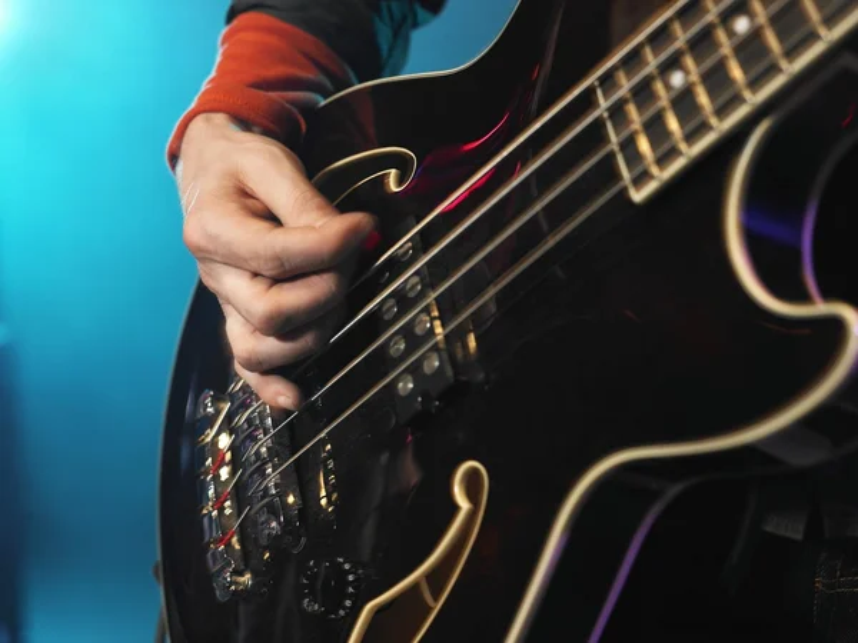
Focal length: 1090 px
The estimated depth of the point at x=805, y=519 from the camera is 44.9 cm.
The guitar pickup at x=413, y=336 sits 49.9 cm from the camera.
From the viewpoint, the point at x=328, y=272 is farther than the point at x=608, y=517 by approximately 9.0 cm.
The z-distance from the camera to the point at x=482, y=280 is 47.5 cm.
The guitar pickup at x=413, y=336 lies at a distance from the point at x=805, y=519 of about 18.5 cm.
